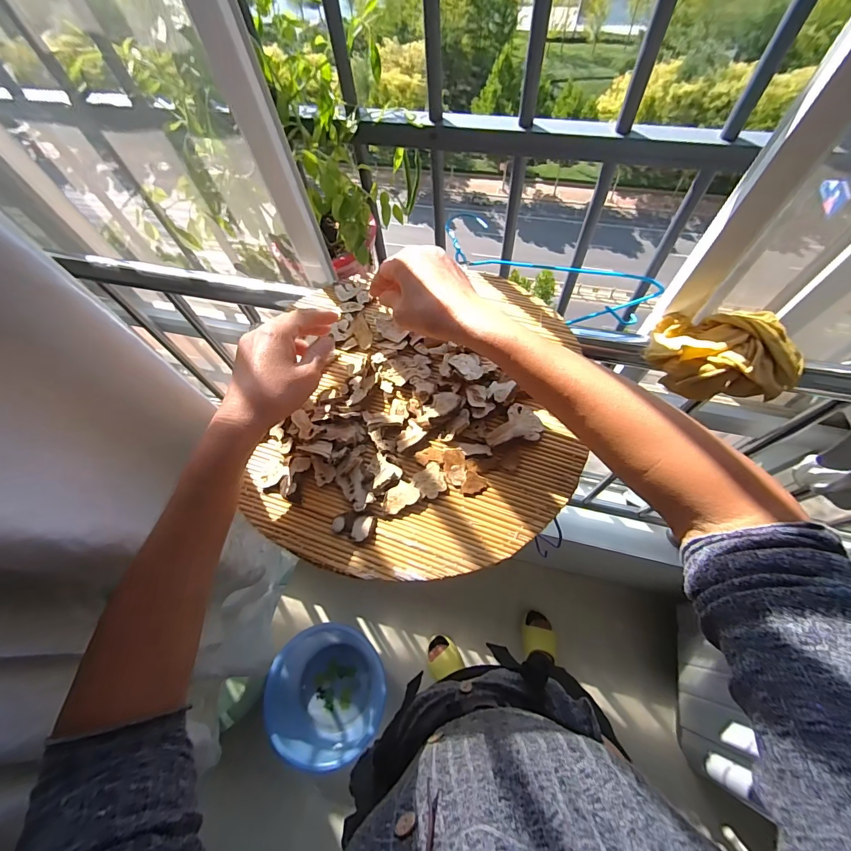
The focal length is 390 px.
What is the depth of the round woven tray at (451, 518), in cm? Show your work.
Edges: (291, 553), (570, 330)
True size ≈ 35.7 cm
Size in pixels = √((570 − 291)² + (553 − 330)²) = 357 px
Depth = focal length × true size / size in pixels = 390 × 35.7 / 357 = 39.0 cm
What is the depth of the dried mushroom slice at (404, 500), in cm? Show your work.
Edges: (384, 511), (415, 486)
True size ≈ 3.5 cm
Size in pixels = √((415 − 384)² + (511 − 486)²) = 40 px
Depth = focal length × true size / size in pixels = 390 × 3.5 / 40 = 34.1 cm
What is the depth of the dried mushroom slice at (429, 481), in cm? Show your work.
Edges: (426, 463), (444, 492)
True size ≈ 3.0 cm
Size in pixels = √((444 − 426)² + (492 − 463)²) = 34 px
Depth = focal length × true size / size in pixels = 390 × 3.0 / 34 = 34.4 cm
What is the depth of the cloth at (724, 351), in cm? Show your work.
Edges: (644, 357), (802, 357)
True size ≈ 17.0 cm
Size in pixels = 802 − 644 = 158 px
Depth = focal length × true size / size in pixels = 390 × 17.0 / 158 = 42.0 cm
